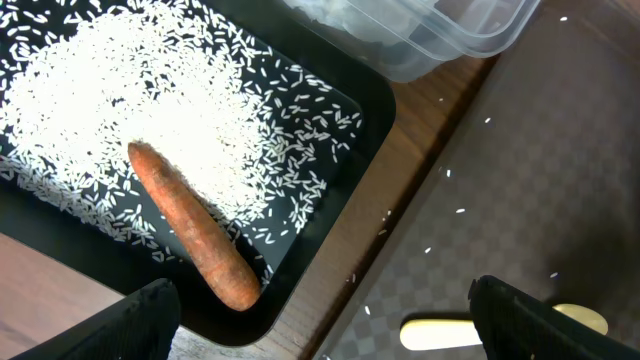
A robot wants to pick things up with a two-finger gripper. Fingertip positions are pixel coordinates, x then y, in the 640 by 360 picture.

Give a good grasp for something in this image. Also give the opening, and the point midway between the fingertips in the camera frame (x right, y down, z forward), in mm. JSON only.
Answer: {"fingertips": [[165, 241], [221, 199]], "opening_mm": 45, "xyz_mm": [-86, 26, 215]}

